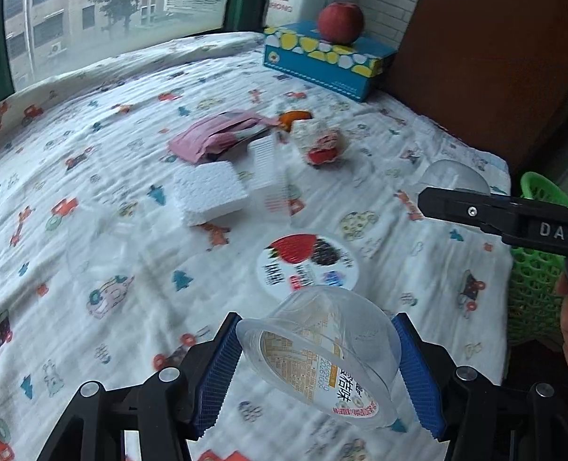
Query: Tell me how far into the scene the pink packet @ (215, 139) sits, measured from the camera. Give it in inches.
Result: 11.5 inches, roughly.
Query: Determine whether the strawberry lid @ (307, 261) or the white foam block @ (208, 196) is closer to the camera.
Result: Closer: the strawberry lid
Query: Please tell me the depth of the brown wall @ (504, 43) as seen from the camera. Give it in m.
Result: The depth is 0.289 metres.
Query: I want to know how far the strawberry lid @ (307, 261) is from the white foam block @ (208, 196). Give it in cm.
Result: They're about 10.4 centimetres apart.
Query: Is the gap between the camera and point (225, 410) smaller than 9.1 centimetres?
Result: Nope
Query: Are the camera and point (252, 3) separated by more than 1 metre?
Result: Nope
